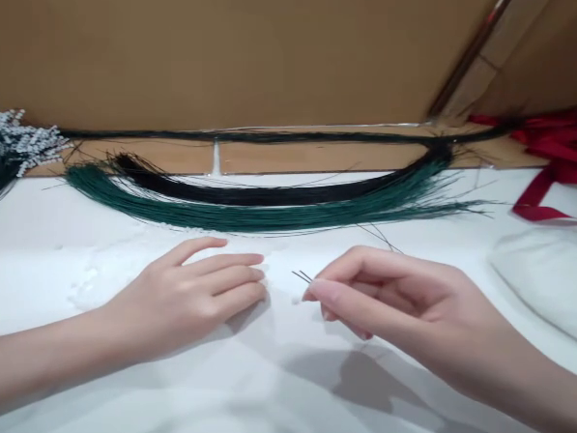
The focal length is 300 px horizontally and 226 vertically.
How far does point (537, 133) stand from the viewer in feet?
1.76

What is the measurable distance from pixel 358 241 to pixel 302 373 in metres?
0.17

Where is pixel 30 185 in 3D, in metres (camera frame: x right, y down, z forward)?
(-0.336, -0.058, 0.333)

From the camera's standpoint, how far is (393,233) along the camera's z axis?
0.34 metres

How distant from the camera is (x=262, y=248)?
0.29 m

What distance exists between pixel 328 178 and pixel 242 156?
0.416 ft

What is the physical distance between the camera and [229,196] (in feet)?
1.17

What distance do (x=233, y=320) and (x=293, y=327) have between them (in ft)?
0.15

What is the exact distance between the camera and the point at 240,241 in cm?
29.8

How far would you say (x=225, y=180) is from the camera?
385 mm

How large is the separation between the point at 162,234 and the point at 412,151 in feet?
1.24

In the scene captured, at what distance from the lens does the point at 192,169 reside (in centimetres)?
40.2

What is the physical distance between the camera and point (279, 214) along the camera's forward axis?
339mm

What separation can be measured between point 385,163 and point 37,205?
449mm

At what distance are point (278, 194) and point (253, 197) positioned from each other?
0.099ft

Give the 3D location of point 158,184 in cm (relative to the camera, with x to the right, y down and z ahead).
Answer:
(-16.2, -5.4, 36.0)

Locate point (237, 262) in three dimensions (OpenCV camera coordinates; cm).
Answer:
(-3.7, 4.5, 21.9)

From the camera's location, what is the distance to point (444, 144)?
1.625 feet
